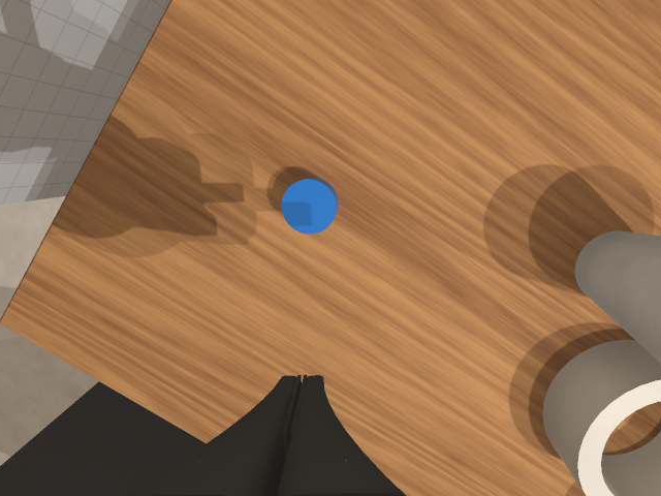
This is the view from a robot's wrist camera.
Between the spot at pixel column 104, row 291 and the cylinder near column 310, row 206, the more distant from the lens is the spot at pixel column 104, row 291.
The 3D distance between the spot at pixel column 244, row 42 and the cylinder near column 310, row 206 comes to 4 in.
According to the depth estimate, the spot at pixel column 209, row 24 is 9 in from the camera.
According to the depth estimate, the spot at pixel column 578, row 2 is 9 in from the camera.
